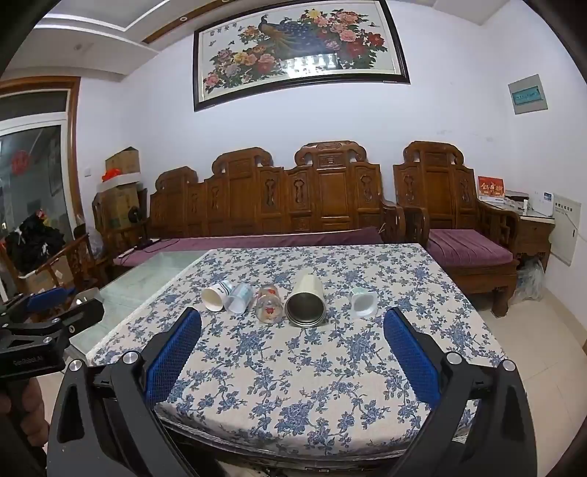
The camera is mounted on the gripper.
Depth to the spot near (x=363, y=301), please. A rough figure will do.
49 centimeters
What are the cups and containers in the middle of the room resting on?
a floral tablecloth
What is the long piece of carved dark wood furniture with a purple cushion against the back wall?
a wooden sofa
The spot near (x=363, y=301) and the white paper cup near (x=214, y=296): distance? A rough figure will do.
38 centimeters
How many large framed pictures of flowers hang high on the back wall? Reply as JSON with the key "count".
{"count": 1}
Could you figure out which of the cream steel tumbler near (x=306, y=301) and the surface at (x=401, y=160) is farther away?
the surface at (x=401, y=160)
